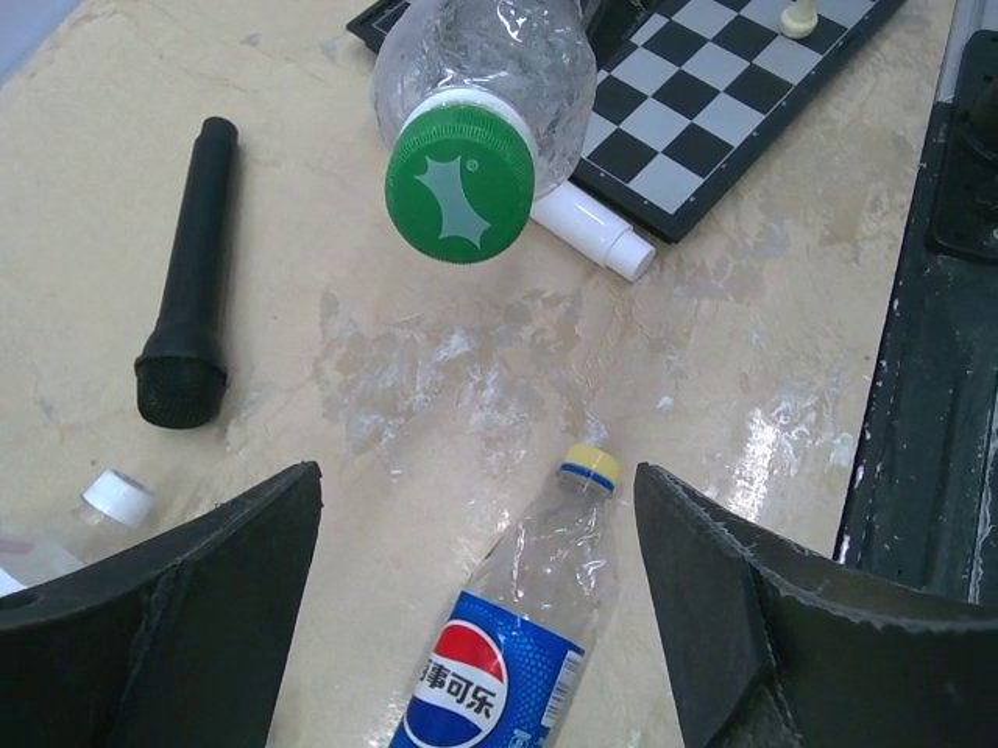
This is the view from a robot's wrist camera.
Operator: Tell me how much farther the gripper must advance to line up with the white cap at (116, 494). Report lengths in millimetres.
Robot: Approximately 79 mm.
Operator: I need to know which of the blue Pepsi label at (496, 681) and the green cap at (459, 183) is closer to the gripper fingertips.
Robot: The green cap.
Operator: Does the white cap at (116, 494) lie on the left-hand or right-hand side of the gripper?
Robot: Left.
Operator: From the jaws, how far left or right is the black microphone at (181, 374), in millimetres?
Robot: Left by 174 mm.
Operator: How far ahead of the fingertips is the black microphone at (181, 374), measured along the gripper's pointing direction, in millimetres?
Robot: Approximately 148 mm.
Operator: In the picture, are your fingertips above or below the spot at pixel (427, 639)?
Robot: Above.
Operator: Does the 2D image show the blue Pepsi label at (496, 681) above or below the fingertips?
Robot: Below.
